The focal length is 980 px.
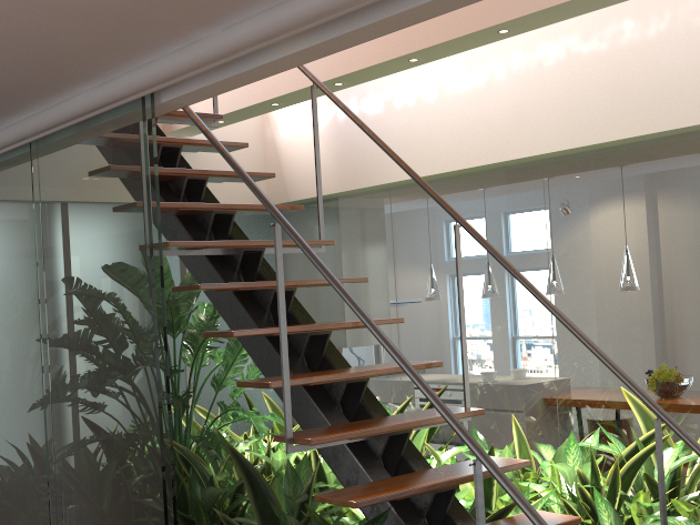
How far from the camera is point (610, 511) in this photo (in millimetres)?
3453

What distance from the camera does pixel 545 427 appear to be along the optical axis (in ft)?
16.7

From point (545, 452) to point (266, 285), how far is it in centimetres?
189

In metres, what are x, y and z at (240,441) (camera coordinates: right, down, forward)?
(-0.65, 1.06, 5.87)

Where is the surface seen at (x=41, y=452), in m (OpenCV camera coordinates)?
(-1.21, 0.75, 3.91)

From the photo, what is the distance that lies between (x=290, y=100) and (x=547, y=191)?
150 cm

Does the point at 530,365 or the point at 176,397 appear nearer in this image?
the point at 176,397

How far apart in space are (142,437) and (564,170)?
2673mm

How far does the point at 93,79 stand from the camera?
10.5ft

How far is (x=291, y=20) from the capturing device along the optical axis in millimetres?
2417

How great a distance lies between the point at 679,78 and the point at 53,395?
9.63 ft

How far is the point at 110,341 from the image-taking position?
3.43 m

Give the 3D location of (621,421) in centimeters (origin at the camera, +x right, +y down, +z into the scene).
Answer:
(133, 77, 473)

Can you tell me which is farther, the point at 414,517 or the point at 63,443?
the point at 63,443

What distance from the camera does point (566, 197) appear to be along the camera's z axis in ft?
16.3

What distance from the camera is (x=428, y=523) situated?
319 centimetres

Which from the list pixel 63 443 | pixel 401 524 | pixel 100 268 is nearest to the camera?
pixel 401 524

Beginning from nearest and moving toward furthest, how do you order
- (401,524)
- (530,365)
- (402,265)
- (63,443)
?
(401,524) → (63,443) → (530,365) → (402,265)

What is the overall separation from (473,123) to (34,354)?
8.40 ft

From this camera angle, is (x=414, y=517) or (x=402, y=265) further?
(x=402, y=265)

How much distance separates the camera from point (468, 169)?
5339mm

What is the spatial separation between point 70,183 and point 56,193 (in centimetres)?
13

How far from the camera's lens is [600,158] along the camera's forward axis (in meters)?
4.79
